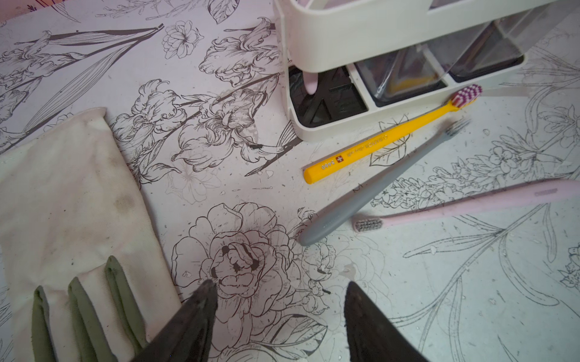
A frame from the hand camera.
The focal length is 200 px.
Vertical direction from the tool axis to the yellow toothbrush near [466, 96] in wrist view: Up.
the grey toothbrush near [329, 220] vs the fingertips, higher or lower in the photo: Higher.
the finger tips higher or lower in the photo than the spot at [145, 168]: Lower.
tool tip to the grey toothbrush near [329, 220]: 8.6 cm.
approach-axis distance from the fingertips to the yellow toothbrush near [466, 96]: 13.6 cm.
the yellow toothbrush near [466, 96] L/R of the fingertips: Right.
